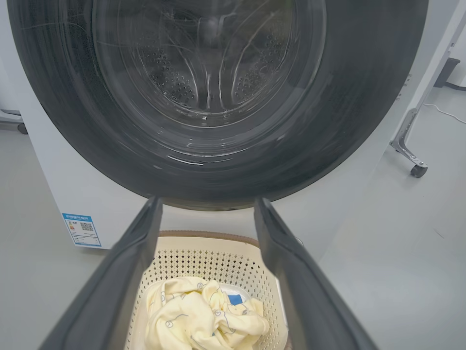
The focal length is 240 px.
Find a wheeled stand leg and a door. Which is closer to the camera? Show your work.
Wheeled stand leg: pixel (411, 155), depth ≈ 98.7 cm
Door: pixel (91, 122), depth ≈ 35.3 cm
Depths: 35.3 < 98.7
Answer: door
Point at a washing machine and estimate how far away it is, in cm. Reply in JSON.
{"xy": [67, 194], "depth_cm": 47.0}
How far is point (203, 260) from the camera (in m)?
0.503
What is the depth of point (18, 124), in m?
1.154
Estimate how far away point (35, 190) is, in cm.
77.3
